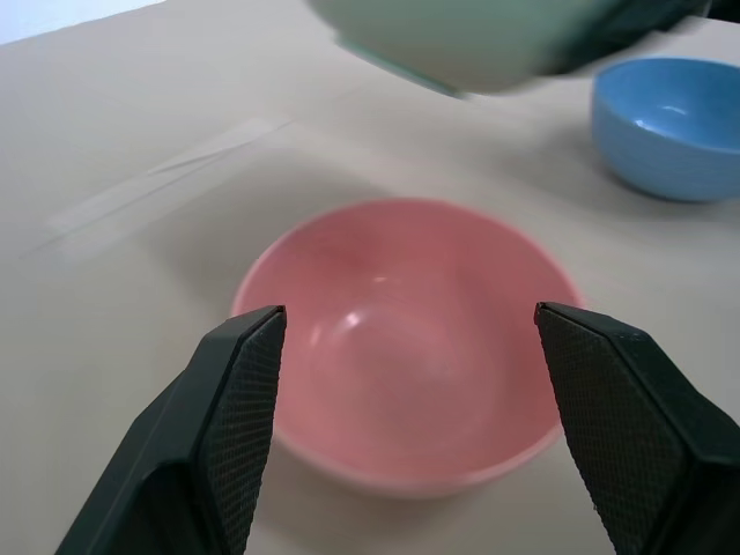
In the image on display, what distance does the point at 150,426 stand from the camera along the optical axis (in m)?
0.061

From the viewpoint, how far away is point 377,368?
21.6 centimetres

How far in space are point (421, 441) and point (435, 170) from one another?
207 millimetres

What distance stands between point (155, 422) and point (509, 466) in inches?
3.77

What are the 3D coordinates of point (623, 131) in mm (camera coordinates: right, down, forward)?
(157, -92, 280)

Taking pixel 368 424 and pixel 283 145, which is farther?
pixel 283 145

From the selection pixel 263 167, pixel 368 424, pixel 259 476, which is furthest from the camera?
pixel 263 167

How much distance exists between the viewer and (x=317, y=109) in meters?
0.411

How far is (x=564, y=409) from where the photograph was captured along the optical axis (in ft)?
0.292

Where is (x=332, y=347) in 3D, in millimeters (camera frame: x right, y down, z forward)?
(-18, 33, 222)

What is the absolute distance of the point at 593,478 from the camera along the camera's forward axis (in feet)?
0.253

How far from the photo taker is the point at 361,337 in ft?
0.743

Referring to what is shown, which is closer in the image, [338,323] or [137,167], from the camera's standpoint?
[338,323]

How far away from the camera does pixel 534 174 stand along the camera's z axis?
32.7cm

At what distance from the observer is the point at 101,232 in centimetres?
30.2

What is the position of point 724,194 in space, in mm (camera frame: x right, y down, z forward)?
(219, -52, 279)

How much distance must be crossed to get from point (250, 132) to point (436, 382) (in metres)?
0.283

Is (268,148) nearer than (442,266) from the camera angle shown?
No

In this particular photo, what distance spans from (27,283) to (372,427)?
22.9cm

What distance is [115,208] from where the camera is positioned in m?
0.321

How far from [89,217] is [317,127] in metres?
0.188

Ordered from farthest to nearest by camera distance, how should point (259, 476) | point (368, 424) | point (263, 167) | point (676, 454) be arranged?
point (263, 167), point (368, 424), point (259, 476), point (676, 454)
